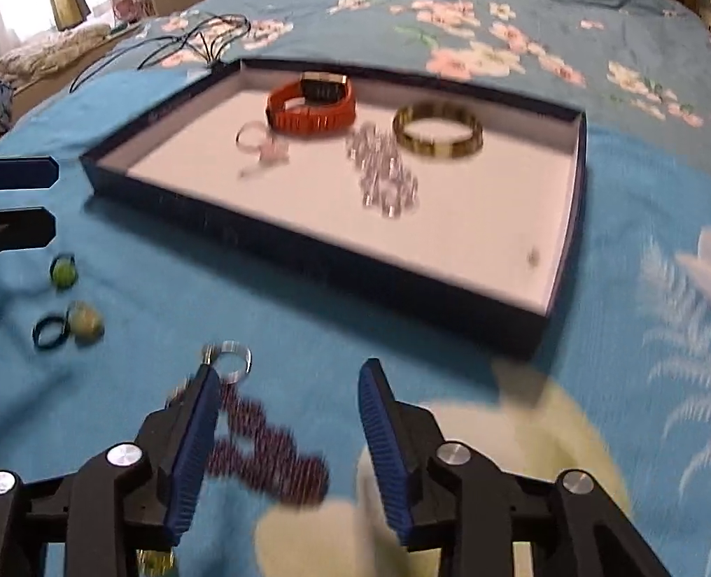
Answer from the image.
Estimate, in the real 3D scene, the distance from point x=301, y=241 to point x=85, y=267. The actual distance between point x=301, y=241 and point x=85, y=267 is close to 14 centimetres.
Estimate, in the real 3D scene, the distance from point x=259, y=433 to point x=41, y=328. The actual distance between point x=259, y=433 and point x=41, y=328 is close to 14 centimetres.
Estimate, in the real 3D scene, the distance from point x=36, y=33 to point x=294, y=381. The actual distance between point x=36, y=33 and point x=294, y=381 is close to 271 centimetres.
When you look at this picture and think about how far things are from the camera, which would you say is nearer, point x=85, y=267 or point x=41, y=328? From the camera's viewpoint, the closer of point x=85, y=267 and point x=41, y=328 is point x=41, y=328.
